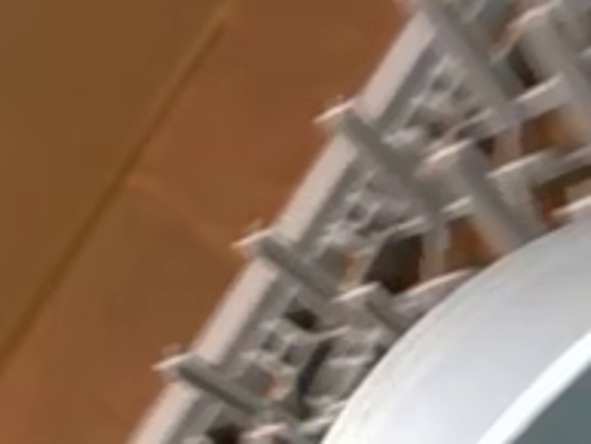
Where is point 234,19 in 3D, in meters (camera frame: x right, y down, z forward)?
(-0.036, -0.114, 0.589)

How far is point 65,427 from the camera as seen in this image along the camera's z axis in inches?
19.99

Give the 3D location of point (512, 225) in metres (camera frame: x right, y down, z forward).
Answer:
(0.074, 0.002, 0.350)

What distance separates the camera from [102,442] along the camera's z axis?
488 mm

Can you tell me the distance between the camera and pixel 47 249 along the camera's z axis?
56.8 cm

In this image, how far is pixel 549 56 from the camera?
34.1cm

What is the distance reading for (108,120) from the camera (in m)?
0.569

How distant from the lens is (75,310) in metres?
0.548

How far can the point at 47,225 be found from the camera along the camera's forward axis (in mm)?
564

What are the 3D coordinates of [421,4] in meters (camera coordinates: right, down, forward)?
(0.044, -0.076, 0.371)

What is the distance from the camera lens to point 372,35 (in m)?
0.517

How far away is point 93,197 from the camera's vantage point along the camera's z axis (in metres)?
0.577

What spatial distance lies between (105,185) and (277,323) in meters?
0.192
